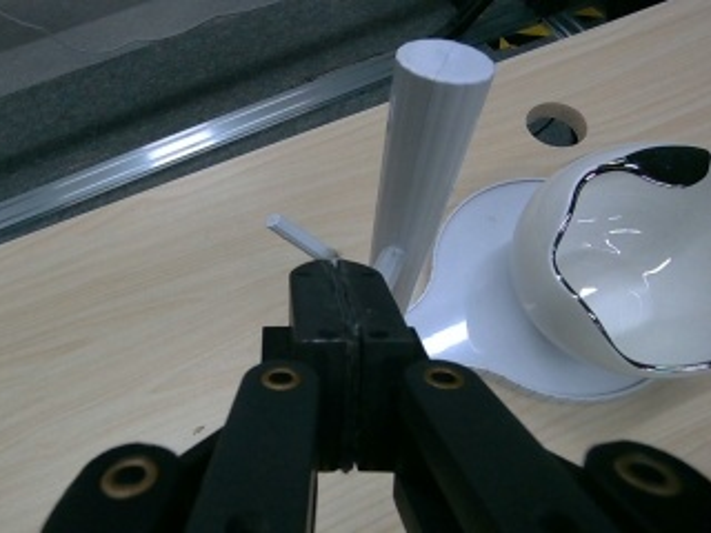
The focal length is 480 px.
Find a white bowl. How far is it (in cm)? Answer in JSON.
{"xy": [638, 254], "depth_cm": 31.4}
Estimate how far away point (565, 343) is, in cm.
27.4
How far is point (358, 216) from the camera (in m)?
0.383
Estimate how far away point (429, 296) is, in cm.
33.2
